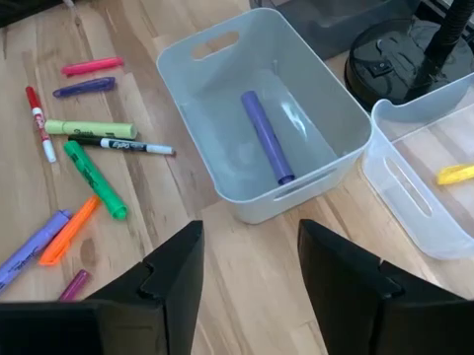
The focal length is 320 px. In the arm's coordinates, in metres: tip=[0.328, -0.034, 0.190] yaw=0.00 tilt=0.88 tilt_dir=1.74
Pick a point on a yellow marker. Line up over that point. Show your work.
Yellow marker: at (453, 174)
Going straight down, the gripper lands at: (281, 305)
Offset right in the image: about 0.170 m
Offset up in the image: about 0.109 m
Image right, in the arm's axes = (cos(yaw), sin(yaw)) = (cos(0.00), sin(0.00)) = (1.000, 0.000)
Image up, in the arm's axes = (-sin(yaw), cos(yaw)) = (0.000, 1.000)
Move = offset right * image right + offset up * image up = 0.170 * (1.000, 0.000) + 0.109 * (0.000, 1.000) = (0.170, 0.109) m
Target = tip + move = (0.328, -0.034) + (0.170, 0.109) = (0.498, 0.075) m
Distance to move = sqrt(0.170^2 + 0.109^2) = 0.202 m
Lined up before the move (within 0.02 m)? 0.202 >= 0.02, so no
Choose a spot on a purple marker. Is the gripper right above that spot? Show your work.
Purple marker: at (11, 269)
Going straight down, the gripper lands at: (281, 305)
Offset right in the image: about -0.262 m
Offset up in the image: about 0.035 m
Image right, in the arm's axes = (cos(yaw), sin(yaw)) = (cos(0.00), sin(0.00)) = (1.000, 0.000)
Image up, in the arm's axes = (-sin(yaw), cos(yaw)) = (0.000, 1.000)
Move = offset right * image right + offset up * image up = -0.262 * (1.000, 0.000) + 0.035 * (0.000, 1.000) = (-0.262, 0.035) m
Target = tip + move = (0.328, -0.034) + (-0.262, 0.035) = (0.066, 0.001) m
Distance to move = sqrt((-0.262)^2 + 0.035^2) = 0.264 m
Lined up (within 0.02 m)? 0.264 >= 0.02, so no
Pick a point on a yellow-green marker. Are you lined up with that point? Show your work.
Yellow-green marker: at (122, 131)
Going straight down, the gripper lands at: (281, 305)
Offset right in the image: about -0.165 m
Offset up in the image: about 0.190 m
Image right, in the arm's axes = (cos(yaw), sin(yaw)) = (cos(0.00), sin(0.00)) = (1.000, 0.000)
Image up, in the arm's axes = (-sin(yaw), cos(yaw)) = (0.000, 1.000)
Move = offset right * image right + offset up * image up = -0.165 * (1.000, 0.000) + 0.190 * (0.000, 1.000) = (-0.165, 0.190) m
Target = tip + move = (0.328, -0.034) + (-0.165, 0.190) = (0.163, 0.156) m
Distance to move = sqrt((-0.165)^2 + 0.190^2) = 0.252 m
Lined up (within 0.02 m)? 0.252 >= 0.02, so no
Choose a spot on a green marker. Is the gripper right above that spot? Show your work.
Green marker: at (85, 167)
Going straight down, the gripper lands at: (281, 305)
Offset right in the image: about -0.204 m
Offset up in the image: about 0.146 m
Image right, in the arm's axes = (cos(yaw), sin(yaw)) = (cos(0.00), sin(0.00)) = (1.000, 0.000)
Image up, in the arm's axes = (-sin(yaw), cos(yaw)) = (0.000, 1.000)
Move = offset right * image right + offset up * image up = -0.204 * (1.000, 0.000) + 0.146 * (0.000, 1.000) = (-0.204, 0.146) m
Target = tip + move = (0.328, -0.034) + (-0.204, 0.146) = (0.124, 0.112) m
Distance to move = sqrt((-0.204)^2 + 0.146^2) = 0.251 m
Lined up (within 0.02 m)? 0.251 >= 0.02, so no
